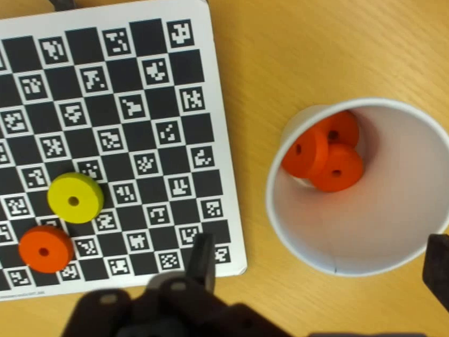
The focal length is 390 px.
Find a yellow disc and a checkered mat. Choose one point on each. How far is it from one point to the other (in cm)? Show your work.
Yellow disc: at (85, 193), depth ≈ 27.0 cm
Checkered mat: at (165, 143), depth ≈ 26.7 cm
Gap in the image plane ≈ 6.6 cm
Depth gap = 27.0 − 26.7 = 0.3 cm
Straight-line distance = √(gap in the image plane² + depth gap²) = √(6.6² + 0.3²) = 6.6 cm
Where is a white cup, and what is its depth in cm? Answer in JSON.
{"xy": [398, 201], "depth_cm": 22.0}
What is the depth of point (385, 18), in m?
0.256
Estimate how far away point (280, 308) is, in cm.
32.9
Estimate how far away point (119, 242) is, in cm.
29.7
